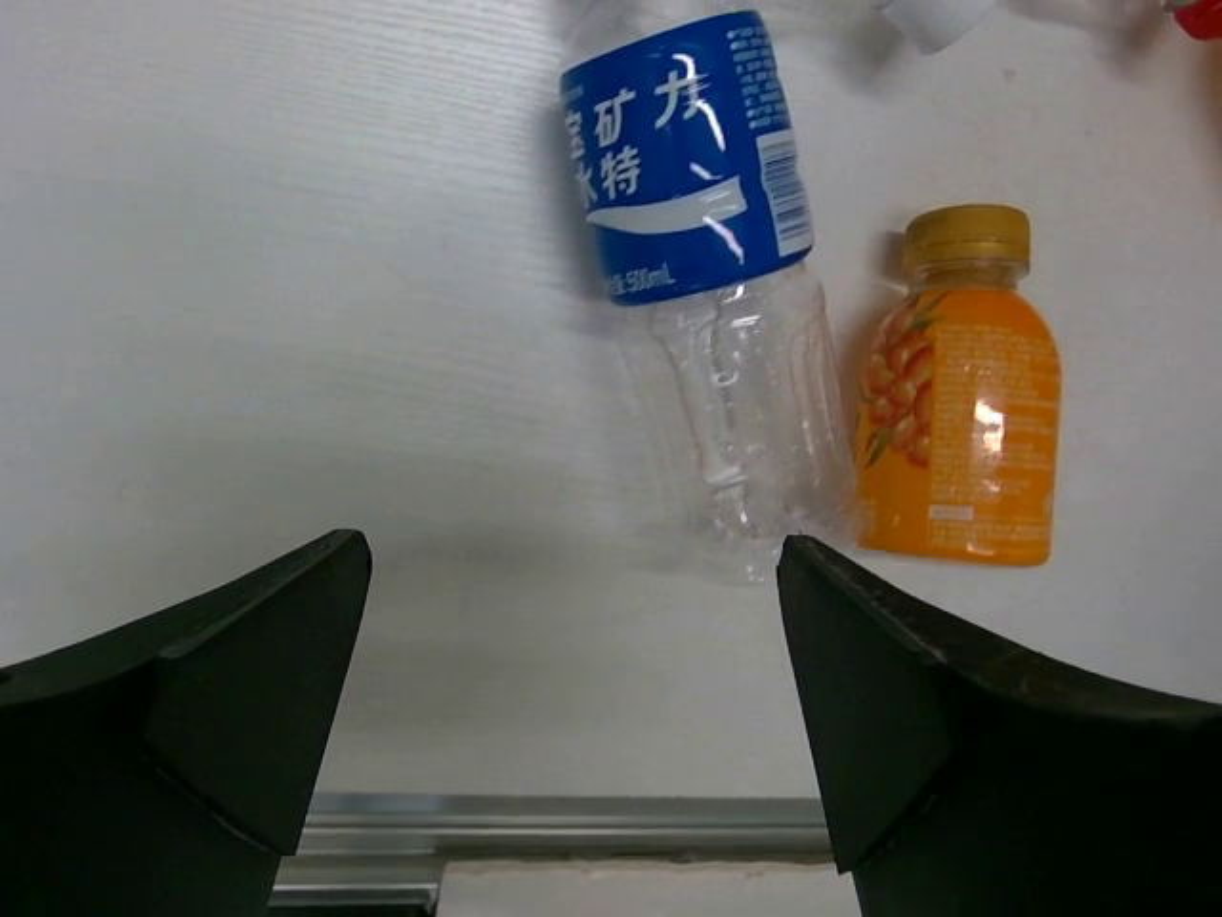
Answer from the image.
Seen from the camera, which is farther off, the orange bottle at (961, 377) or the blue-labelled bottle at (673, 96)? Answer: Farther: the orange bottle
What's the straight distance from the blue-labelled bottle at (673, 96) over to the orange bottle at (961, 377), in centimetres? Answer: About 12.1 centimetres apart.
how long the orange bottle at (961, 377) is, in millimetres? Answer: Best guess, 113 millimetres.
